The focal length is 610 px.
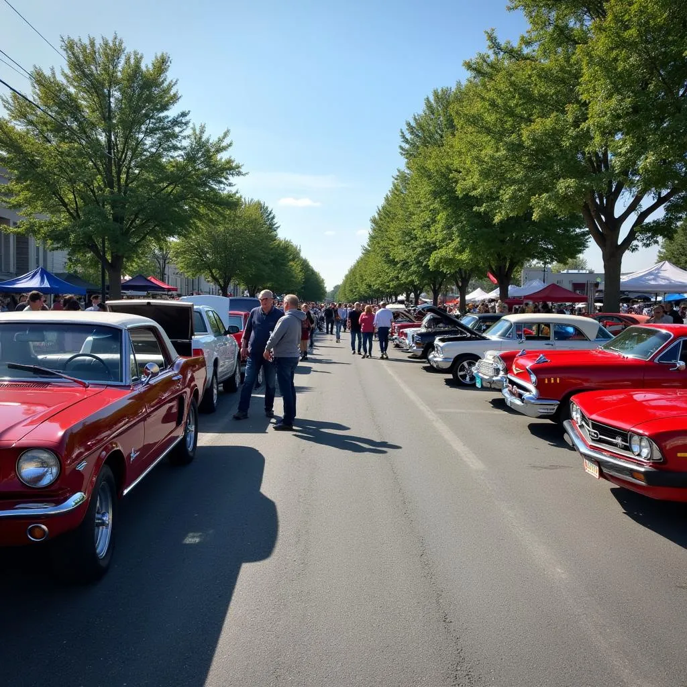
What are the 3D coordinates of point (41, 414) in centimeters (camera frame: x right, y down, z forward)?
(-187, 44, 380)

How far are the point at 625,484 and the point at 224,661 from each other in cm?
380

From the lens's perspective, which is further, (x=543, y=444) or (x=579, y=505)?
(x=543, y=444)

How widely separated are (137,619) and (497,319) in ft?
48.8

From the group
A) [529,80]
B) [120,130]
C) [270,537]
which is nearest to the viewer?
[270,537]

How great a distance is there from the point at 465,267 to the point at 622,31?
48.6 feet

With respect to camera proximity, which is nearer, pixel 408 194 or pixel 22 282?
pixel 22 282

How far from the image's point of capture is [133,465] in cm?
466

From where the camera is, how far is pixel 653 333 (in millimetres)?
8414

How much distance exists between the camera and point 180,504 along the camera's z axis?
18.0 feet

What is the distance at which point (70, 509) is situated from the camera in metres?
3.45

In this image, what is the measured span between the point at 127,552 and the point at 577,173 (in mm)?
16186

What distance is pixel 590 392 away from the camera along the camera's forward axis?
7.17 meters

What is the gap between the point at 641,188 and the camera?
15695 mm

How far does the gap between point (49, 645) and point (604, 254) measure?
2003 centimetres

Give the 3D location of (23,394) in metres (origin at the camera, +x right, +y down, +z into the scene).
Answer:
(-2.24, 0.36, 4.29)

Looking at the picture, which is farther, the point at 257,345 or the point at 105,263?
the point at 105,263

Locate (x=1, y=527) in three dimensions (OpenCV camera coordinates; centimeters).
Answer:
(-187, 101, 335)

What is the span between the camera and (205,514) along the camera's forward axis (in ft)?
17.1

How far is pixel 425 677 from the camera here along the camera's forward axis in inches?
117

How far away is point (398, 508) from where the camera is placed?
5.47 metres

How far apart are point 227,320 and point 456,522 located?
12.3 meters

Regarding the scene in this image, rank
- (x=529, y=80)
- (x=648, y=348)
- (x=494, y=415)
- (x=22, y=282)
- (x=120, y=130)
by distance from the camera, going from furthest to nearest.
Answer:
(x=120, y=130) → (x=22, y=282) → (x=529, y=80) → (x=494, y=415) → (x=648, y=348)
